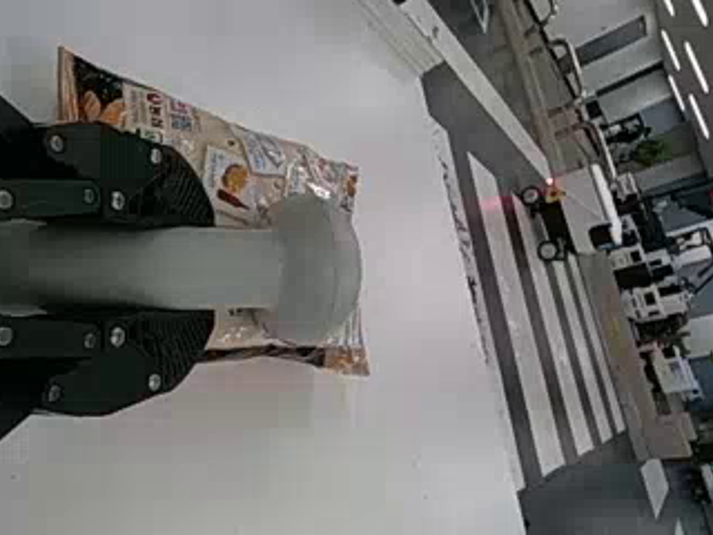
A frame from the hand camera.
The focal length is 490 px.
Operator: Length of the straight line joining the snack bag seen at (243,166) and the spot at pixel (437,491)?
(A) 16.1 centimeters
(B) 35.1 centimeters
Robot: B
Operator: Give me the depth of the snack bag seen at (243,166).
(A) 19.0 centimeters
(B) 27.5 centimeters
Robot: B
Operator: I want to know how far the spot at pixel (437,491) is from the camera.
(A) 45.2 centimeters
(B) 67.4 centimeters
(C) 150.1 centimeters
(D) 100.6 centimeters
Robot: A
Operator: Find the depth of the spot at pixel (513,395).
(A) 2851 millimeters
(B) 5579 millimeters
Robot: A
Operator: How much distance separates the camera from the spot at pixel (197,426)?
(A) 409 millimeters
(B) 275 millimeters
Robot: B
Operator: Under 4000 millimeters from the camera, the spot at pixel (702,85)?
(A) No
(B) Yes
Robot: A
